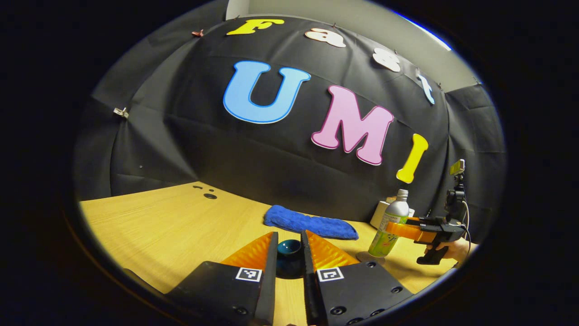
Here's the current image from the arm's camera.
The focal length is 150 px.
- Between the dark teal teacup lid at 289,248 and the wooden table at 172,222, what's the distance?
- 30.0 cm
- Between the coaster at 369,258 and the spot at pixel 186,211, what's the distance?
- 53.2 cm
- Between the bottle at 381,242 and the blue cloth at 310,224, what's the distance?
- 25.4 cm
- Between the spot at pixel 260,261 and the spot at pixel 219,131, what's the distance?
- 58.5 cm
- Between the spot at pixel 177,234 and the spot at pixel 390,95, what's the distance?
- 106.0 cm
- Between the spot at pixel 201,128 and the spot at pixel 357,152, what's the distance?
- 68.1 cm
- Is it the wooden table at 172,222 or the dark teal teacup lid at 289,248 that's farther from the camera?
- The wooden table
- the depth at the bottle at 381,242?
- 23.9 cm
